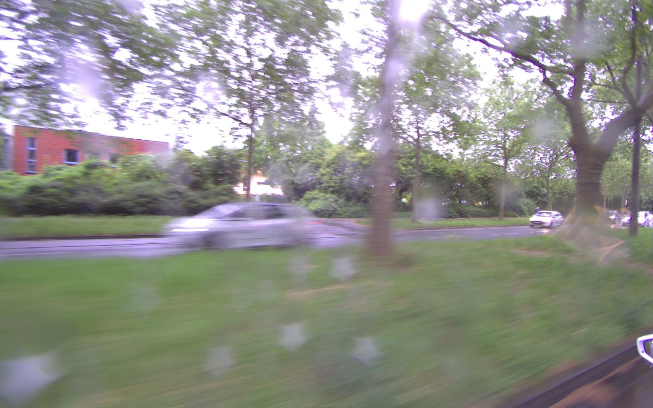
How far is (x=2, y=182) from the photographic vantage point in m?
18.5

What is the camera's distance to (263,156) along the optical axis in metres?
38.9

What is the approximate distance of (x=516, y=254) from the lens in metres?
6.73

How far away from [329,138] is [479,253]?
31.2m

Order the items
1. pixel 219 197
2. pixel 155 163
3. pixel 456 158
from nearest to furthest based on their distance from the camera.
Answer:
pixel 219 197 < pixel 155 163 < pixel 456 158

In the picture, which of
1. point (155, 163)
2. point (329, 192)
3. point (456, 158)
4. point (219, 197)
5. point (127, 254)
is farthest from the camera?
point (456, 158)

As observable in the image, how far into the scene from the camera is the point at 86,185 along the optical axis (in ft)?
65.1

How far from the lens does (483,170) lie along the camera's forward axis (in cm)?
4140

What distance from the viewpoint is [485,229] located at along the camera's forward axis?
41.5ft

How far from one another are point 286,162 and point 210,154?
12.2 metres

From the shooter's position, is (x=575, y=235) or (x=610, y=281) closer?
(x=610, y=281)

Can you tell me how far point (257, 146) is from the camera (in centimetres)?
4018

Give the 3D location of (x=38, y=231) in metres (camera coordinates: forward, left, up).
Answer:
(11.83, 10.28, -0.83)

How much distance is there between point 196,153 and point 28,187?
1059cm

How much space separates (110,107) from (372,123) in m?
13.1

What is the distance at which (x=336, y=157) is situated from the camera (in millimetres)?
31871

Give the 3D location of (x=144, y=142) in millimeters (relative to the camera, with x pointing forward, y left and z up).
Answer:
(30771, 16973, 5597)

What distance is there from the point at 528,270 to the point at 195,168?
24256mm

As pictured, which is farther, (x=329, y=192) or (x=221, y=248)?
(x=329, y=192)

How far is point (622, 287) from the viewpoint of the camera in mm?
4701

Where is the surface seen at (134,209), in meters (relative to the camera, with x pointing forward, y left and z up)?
(16.88, 9.81, -0.14)

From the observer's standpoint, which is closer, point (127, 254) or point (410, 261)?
point (410, 261)

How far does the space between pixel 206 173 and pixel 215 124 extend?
186 inches
